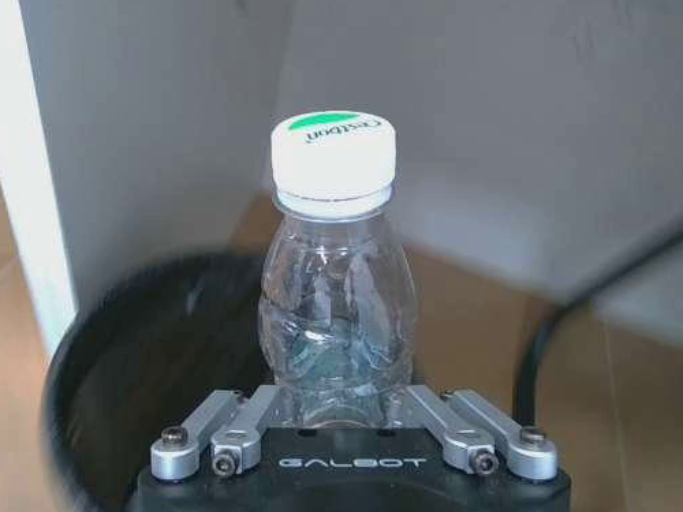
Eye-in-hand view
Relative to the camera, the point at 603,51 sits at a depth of 0.603 m.
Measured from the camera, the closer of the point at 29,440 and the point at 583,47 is the point at 29,440.
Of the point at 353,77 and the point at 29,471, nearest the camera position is the point at 29,471.
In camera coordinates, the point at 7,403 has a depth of 0.541 m.
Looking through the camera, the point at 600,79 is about 0.623 m away.
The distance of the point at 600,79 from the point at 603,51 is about 0.033 m.
